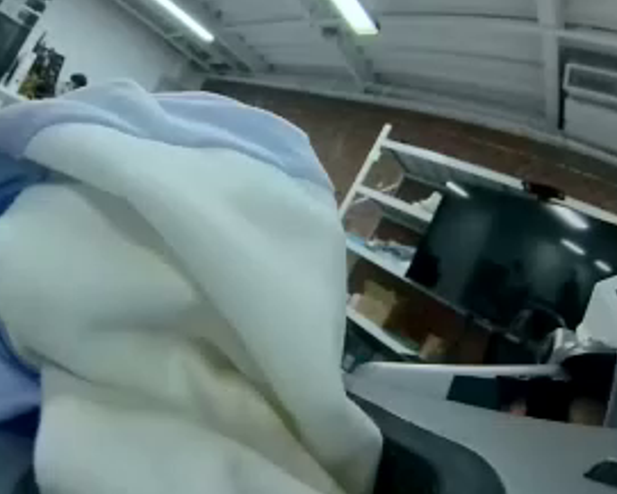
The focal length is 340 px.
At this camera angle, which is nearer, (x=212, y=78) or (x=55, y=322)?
(x=55, y=322)

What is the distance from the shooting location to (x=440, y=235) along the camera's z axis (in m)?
2.24

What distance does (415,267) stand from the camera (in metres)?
2.29

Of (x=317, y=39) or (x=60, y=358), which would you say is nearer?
(x=60, y=358)

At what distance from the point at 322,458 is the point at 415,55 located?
12.327 feet

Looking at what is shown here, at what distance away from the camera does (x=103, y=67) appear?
4382mm

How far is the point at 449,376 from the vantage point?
15.9 cm

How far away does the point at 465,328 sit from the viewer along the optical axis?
2.34m

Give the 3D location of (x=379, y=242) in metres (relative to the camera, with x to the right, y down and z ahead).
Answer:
(0.560, -0.032, 2.760)

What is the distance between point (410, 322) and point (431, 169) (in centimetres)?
123.1

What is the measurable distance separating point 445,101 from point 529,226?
1906mm

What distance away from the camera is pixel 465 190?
2.21 metres

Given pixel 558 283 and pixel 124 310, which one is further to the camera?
pixel 558 283

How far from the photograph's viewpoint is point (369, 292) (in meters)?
2.54

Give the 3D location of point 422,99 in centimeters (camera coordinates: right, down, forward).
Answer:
(123.4, -152.4, 342.4)

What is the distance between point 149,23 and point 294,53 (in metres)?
2.48

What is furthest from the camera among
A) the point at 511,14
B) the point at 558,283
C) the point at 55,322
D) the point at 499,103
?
the point at 499,103

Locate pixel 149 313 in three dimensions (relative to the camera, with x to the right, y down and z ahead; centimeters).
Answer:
(-3.4, 1.5, 6.9)

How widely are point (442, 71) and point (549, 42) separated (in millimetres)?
1417

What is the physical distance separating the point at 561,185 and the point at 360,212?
1.77 metres

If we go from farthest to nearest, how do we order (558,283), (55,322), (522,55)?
(522,55), (558,283), (55,322)

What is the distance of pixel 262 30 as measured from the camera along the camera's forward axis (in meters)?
4.00

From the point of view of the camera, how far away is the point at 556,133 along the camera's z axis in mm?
2576
